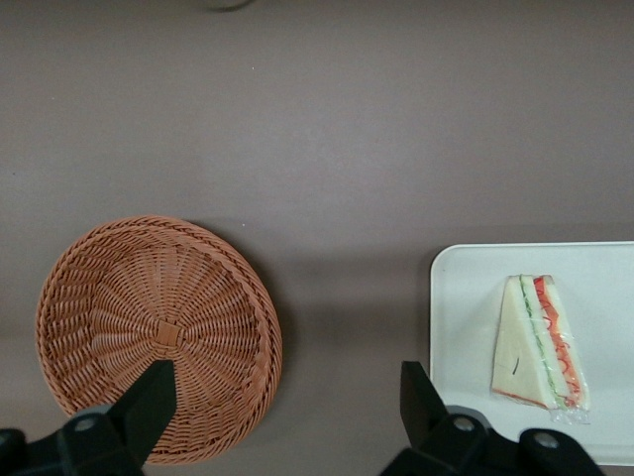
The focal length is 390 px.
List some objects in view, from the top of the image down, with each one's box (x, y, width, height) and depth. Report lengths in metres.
- brown wicker basket: [37, 216, 244, 248], 0.471 m
- white tray: [430, 242, 204, 224], 0.436 m
- wrapped sandwich: [492, 275, 97, 147], 0.375 m

